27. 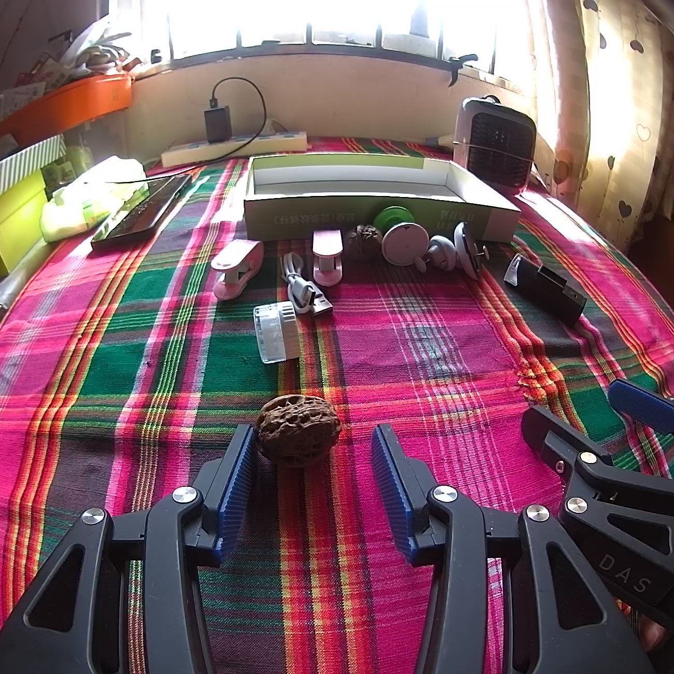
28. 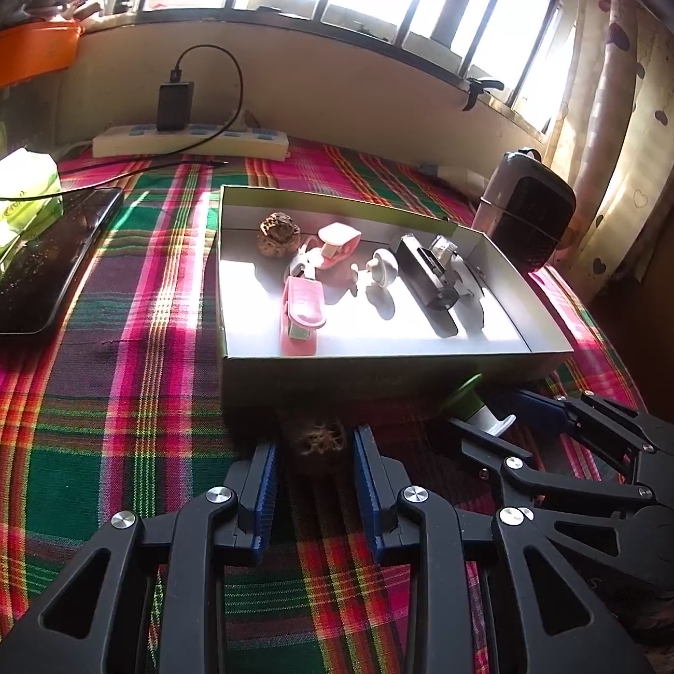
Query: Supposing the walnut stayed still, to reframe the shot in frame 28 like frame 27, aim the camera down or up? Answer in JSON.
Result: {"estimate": "up"}
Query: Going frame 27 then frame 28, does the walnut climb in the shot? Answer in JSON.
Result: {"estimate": "yes"}
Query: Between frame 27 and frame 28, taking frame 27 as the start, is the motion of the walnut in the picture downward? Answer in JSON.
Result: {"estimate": "no"}
